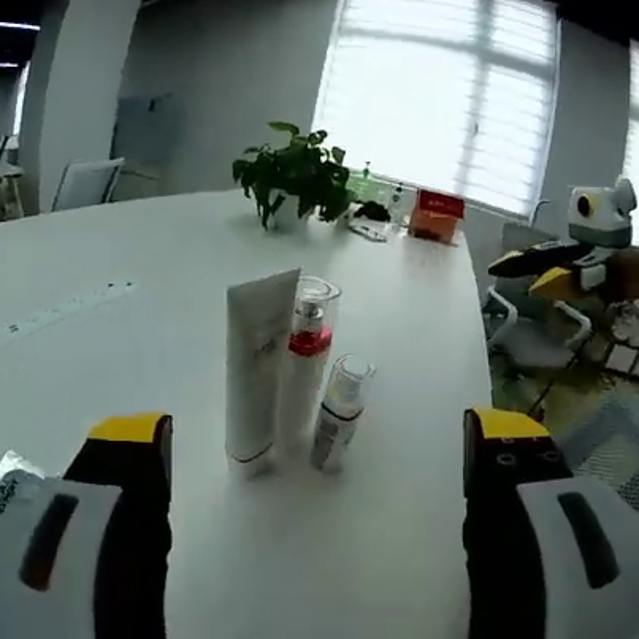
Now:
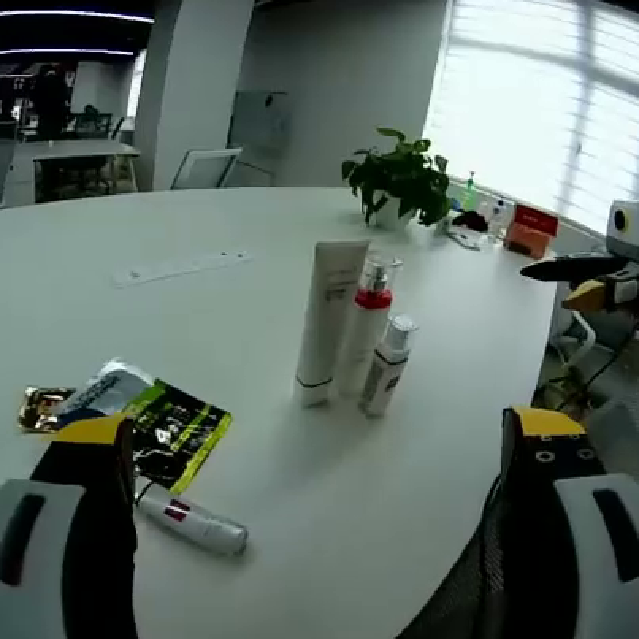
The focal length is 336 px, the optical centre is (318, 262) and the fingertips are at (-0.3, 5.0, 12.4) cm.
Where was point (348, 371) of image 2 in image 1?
[291, 425]
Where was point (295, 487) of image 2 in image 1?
[256, 577]
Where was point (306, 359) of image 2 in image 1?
[238, 431]
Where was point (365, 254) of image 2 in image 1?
[295, 291]
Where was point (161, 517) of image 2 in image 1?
out of view
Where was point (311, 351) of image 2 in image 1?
[242, 422]
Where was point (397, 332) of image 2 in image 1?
[348, 382]
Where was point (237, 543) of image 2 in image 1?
out of view
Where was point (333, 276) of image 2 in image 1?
[260, 330]
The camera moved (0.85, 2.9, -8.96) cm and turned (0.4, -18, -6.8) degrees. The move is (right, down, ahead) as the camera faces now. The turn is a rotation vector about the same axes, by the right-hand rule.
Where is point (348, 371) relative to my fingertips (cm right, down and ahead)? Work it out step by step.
Same point in image 1: (291, 425)
Lens distortion: too large to triangulate
Depth ≈ 36.3 cm
Right of the camera ≈ 3.3 cm
Down from the camera ≈ 12.3 cm
From the fingertips = (right, down, depth) - fingertips = (3.3, 12.3, 36.3) - (-0.3, 5.0, 12.4) = (3.6, 7.3, 23.9) cm
Between the fingers? no
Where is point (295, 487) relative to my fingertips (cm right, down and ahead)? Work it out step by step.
Same point in image 1: (256, 577)
Lens distortion: too large to triangulate
Depth ≈ 24.8 cm
Right of the camera ≈ -2.0 cm
Down from the camera ≈ 19.9 cm
From the fingertips = (right, down, depth) - fingertips = (-2.0, 19.9, 24.8) - (-0.3, 5.0, 12.4) = (-1.7, 14.9, 12.4) cm
Between the fingers? no
